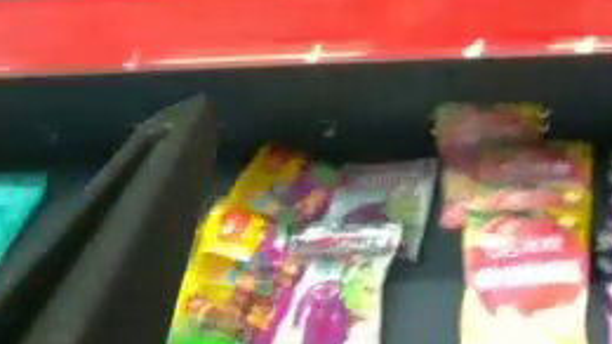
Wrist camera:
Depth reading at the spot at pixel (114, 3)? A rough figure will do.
41 cm
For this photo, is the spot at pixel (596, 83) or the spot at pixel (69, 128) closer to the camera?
The spot at pixel (596, 83)
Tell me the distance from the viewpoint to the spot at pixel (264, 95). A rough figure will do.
86 cm
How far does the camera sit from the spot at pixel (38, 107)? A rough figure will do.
95 cm
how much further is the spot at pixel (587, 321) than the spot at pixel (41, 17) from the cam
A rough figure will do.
22 cm
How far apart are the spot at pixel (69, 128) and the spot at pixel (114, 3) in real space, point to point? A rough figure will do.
58 cm
